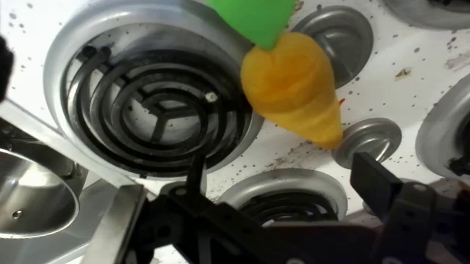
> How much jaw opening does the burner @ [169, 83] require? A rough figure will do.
Maybe 12 cm.
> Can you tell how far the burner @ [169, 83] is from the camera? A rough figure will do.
I'd say 16 cm.
